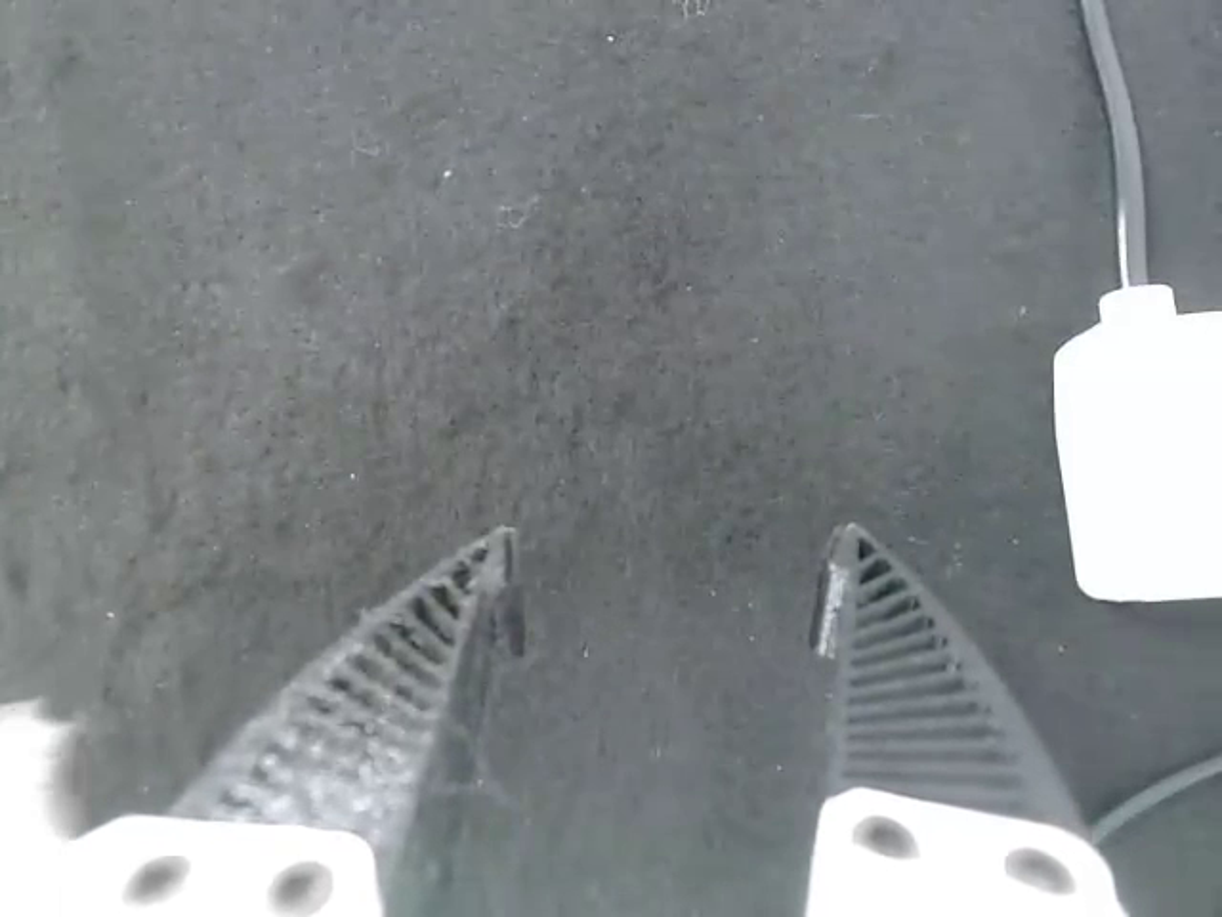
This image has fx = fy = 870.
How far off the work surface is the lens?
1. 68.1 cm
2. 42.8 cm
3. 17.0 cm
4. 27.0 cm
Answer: 3
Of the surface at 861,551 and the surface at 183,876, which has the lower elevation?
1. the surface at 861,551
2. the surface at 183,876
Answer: 1
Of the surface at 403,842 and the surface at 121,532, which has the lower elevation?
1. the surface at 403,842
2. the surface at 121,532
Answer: 2
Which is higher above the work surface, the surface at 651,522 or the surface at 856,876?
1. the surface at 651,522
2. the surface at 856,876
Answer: 2
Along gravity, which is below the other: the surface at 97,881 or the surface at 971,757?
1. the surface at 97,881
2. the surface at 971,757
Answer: 2
